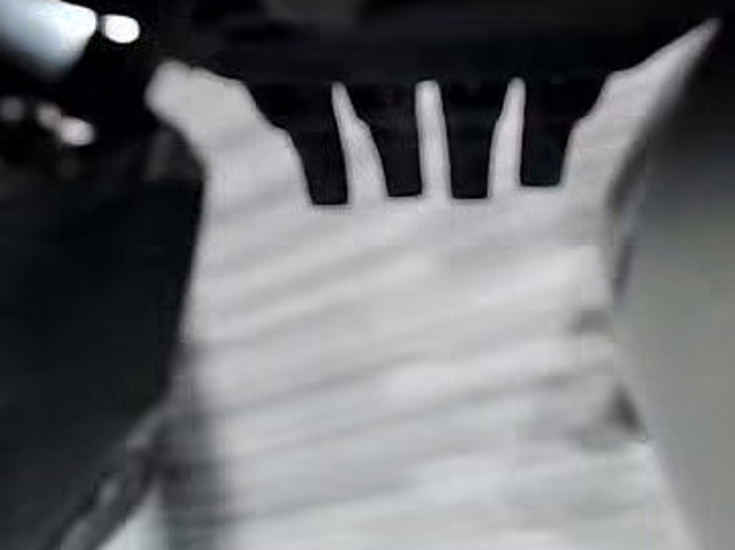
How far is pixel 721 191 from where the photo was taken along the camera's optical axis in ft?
0.372

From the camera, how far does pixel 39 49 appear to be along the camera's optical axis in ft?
0.233

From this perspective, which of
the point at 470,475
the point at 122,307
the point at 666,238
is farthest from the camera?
the point at 470,475

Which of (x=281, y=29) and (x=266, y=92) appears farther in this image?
(x=266, y=92)

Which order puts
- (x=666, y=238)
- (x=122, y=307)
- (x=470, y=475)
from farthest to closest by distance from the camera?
1. (x=470, y=475)
2. (x=666, y=238)
3. (x=122, y=307)

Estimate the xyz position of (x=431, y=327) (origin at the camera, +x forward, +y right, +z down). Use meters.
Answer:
(0.702, 0.074, 0.060)

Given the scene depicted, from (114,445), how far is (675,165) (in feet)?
0.395

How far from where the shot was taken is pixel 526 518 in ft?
2.117

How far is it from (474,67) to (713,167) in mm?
72

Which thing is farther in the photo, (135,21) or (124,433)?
(124,433)

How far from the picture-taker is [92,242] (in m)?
0.079

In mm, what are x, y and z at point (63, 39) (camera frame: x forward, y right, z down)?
(70, -33, -26)

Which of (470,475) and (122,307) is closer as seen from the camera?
(122,307)

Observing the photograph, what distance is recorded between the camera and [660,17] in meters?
0.060

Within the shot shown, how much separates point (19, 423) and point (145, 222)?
0.033 metres

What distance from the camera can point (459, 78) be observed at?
2.97 inches

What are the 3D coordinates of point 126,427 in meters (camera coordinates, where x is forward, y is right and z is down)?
(0.106, -0.038, 0.024)

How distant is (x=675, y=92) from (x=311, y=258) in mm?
657

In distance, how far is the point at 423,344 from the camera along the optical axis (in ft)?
2.322

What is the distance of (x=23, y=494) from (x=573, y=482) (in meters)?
0.611

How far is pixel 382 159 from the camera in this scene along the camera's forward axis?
0.117 m

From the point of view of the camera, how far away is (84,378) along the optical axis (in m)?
0.092
